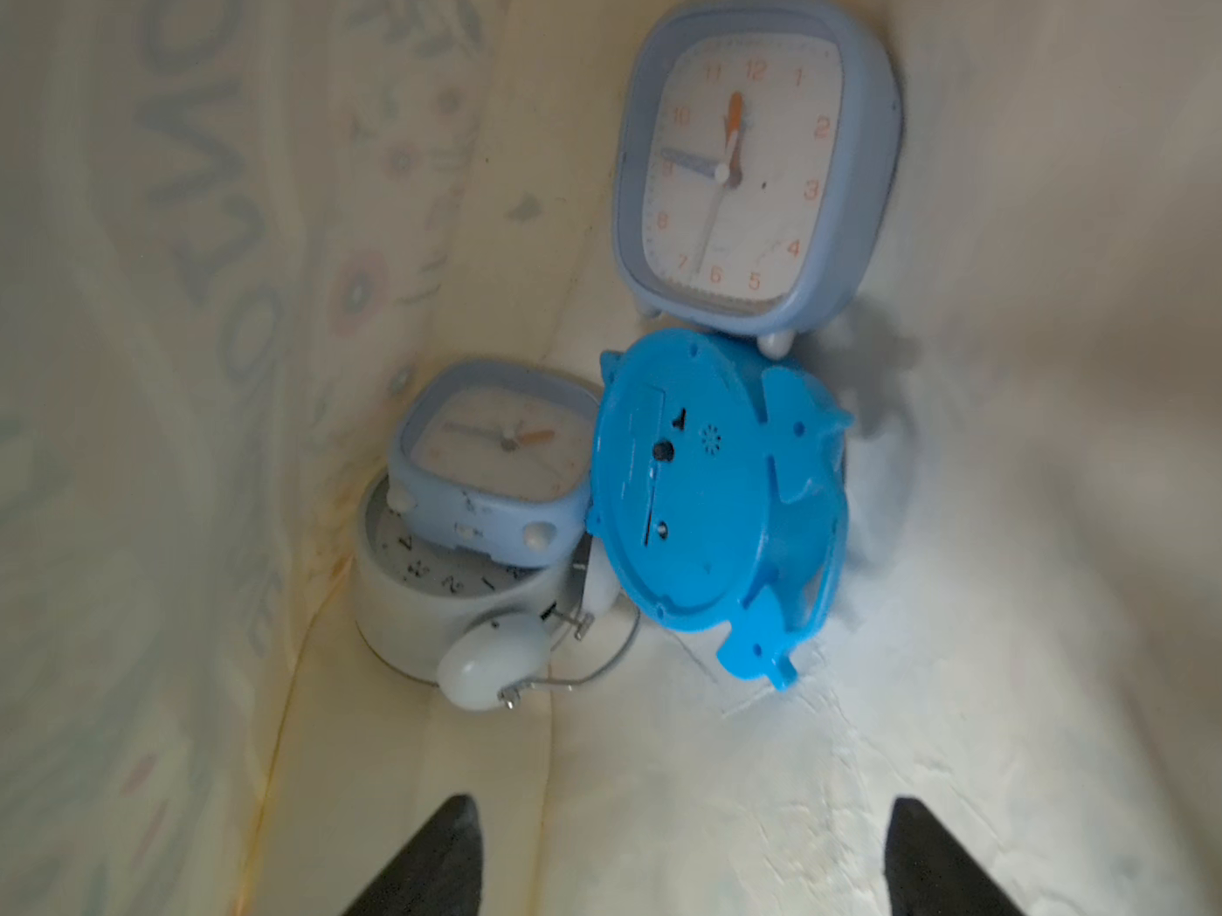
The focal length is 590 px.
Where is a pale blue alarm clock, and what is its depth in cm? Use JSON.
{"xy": [762, 99], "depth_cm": 18.8}
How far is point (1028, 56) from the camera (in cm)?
16.3
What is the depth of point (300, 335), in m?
0.20
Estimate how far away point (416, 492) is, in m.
0.26
